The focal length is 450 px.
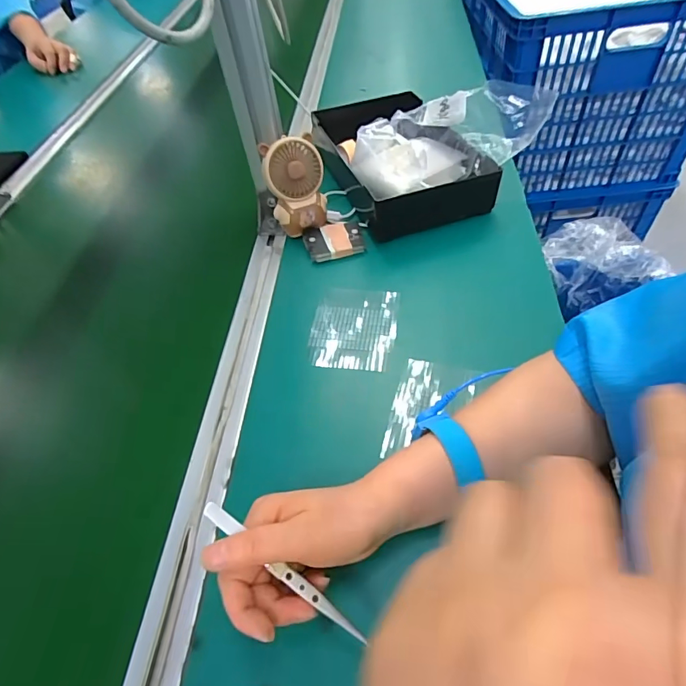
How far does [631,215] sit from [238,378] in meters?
1.185

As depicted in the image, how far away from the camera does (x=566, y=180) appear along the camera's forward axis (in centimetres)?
108.7

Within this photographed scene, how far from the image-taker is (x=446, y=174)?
0.561 m

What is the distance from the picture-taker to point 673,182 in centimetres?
108.1

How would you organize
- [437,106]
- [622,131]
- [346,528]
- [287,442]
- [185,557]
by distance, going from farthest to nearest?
1. [622,131]
2. [437,106]
3. [287,442]
4. [185,557]
5. [346,528]

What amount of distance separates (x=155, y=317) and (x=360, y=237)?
401 millimetres

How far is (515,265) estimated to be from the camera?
510 millimetres

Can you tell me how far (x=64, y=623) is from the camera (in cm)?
59.2

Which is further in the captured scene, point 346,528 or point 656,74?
point 656,74

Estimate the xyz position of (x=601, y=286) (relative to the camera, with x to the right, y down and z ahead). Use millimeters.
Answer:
(397, -87, 693)

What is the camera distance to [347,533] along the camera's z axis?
10.81 inches

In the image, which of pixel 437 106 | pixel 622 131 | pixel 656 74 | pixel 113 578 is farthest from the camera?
pixel 622 131

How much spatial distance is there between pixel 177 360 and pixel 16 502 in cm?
29.3

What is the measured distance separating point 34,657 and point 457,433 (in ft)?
1.989

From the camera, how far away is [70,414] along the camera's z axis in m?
0.697

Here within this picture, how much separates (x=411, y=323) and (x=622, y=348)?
8.19 inches

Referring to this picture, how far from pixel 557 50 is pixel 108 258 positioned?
911 millimetres

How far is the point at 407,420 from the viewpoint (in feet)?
1.287

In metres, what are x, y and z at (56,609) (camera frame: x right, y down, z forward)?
(-0.377, 0.352, 0.596)

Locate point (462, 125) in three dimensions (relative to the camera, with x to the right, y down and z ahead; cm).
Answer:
(15.6, -28.3, 58.6)

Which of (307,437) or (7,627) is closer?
(307,437)

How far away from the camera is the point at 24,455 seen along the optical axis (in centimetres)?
65.8

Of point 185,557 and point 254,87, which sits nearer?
point 185,557
